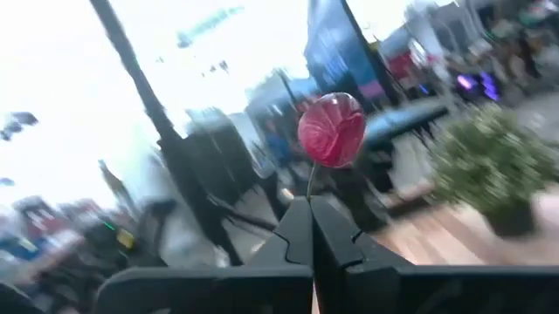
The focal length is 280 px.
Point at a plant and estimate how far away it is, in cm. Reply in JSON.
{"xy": [493, 164], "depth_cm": 40.7}
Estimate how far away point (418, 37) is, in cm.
423.5
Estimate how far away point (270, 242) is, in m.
0.068
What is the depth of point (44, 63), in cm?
282.6
